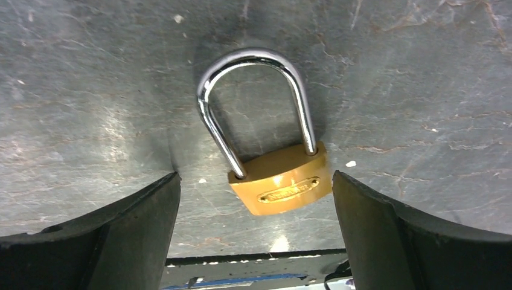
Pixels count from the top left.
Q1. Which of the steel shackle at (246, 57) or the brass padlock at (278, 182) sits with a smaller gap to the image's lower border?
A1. the brass padlock

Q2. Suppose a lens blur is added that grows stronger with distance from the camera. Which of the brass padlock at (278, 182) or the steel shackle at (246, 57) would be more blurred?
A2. the brass padlock

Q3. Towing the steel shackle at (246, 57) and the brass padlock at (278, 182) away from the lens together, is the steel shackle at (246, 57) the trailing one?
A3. yes

